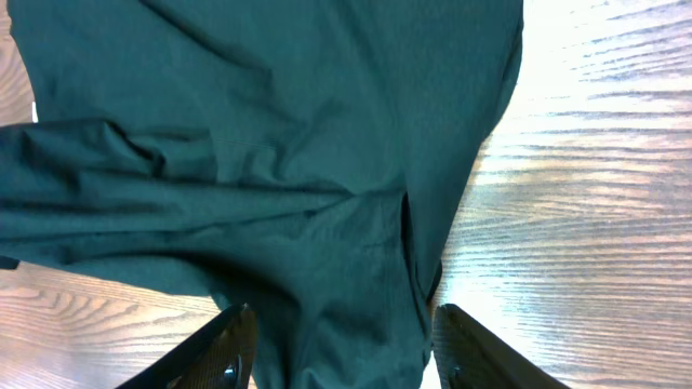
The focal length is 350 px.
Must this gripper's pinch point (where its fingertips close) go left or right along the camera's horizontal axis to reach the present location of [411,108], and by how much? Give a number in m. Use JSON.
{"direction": "right", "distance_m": 0.039}

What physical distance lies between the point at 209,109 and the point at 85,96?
0.153m

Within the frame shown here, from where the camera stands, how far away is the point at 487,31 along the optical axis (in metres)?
0.182

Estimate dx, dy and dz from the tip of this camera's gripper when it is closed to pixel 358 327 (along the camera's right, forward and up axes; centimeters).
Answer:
(1.1, 15.2, -6.0)

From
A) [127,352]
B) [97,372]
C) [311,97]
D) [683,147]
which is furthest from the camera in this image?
[97,372]

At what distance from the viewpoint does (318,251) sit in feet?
0.836

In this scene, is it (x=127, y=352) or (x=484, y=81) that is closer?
(x=484, y=81)

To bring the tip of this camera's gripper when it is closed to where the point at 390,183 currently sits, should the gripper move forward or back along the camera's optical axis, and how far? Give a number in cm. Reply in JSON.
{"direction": "forward", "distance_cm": 13.1}

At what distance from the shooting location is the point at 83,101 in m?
0.325

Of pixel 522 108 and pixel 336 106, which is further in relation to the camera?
pixel 336 106

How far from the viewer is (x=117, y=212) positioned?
30.7 centimetres

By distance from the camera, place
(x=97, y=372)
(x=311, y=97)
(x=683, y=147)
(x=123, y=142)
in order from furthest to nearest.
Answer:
(x=97, y=372), (x=123, y=142), (x=311, y=97), (x=683, y=147)

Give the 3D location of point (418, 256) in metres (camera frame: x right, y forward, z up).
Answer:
(0.047, 0.219, -0.040)

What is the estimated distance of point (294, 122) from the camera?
248 mm

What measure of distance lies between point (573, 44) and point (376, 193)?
134mm

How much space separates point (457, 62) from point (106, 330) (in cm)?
45.3

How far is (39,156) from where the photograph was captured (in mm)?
327

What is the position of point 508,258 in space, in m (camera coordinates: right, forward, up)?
(0.100, 0.210, -0.040)

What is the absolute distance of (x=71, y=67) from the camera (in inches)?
12.74

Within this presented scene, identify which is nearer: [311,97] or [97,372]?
[311,97]

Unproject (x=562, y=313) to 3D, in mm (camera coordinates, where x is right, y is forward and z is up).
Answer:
(129, 204, -71)

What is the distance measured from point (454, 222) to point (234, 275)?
177 mm

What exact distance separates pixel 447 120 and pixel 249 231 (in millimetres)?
171

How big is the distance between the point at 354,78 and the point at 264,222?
12.5cm

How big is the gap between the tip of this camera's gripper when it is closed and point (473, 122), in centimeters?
14.0

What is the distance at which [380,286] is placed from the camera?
239 mm

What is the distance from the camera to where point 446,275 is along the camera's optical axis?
0.228 metres
